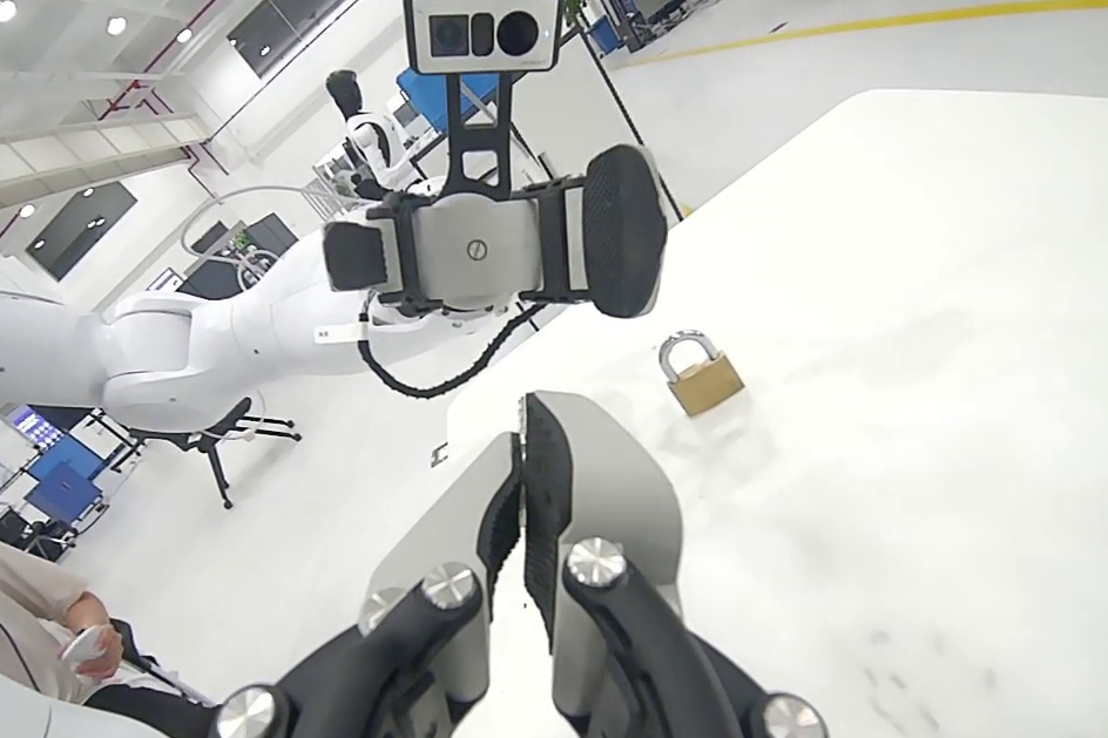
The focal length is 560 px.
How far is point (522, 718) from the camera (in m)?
0.323
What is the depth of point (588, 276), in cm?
22.0
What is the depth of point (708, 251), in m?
0.562
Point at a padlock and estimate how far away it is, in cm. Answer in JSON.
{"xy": [705, 384], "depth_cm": 39.4}
